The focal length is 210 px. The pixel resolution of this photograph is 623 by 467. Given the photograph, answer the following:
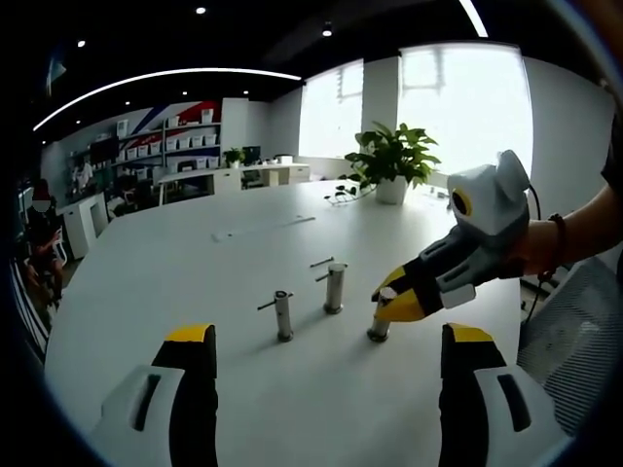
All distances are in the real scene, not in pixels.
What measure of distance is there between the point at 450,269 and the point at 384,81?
127.20 inches

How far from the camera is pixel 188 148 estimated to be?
3757mm

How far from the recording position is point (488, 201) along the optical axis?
121 millimetres

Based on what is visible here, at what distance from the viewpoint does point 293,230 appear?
516 millimetres

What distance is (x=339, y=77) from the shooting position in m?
3.07

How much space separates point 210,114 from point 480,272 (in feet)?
18.54

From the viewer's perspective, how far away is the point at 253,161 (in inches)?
137.70

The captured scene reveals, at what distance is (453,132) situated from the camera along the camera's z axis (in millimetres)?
1853

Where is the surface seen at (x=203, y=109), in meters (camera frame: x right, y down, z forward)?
(-3.054, -3.253, 3.843)

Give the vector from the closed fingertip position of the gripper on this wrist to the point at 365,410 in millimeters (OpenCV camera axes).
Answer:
(33, 92, 14)

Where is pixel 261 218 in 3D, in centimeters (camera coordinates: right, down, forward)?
(-18.6, -5.6, 59.3)

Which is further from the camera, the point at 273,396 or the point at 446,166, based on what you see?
the point at 446,166

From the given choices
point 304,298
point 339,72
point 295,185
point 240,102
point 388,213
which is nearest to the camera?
point 304,298

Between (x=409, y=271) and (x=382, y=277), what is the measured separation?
0.452 feet

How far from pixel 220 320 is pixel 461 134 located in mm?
2653

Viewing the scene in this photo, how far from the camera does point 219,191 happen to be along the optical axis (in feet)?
8.35

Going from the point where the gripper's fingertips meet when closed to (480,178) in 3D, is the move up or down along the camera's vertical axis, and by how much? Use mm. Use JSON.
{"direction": "up", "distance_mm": 106}

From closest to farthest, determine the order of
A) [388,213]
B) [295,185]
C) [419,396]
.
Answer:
[419,396], [388,213], [295,185]

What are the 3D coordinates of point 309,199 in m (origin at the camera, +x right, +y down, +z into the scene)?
(-0.060, -0.151, 0.825)

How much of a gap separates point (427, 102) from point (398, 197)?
2175mm

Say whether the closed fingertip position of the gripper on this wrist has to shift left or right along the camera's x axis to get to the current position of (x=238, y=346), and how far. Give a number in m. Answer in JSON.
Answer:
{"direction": "left", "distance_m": 0.097}

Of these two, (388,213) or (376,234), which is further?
(388,213)

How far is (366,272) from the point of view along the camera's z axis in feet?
1.13

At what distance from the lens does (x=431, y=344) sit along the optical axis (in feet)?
0.64

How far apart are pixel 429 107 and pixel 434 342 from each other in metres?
2.79

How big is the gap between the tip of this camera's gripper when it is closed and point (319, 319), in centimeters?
13.2

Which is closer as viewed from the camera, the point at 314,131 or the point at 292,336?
the point at 292,336
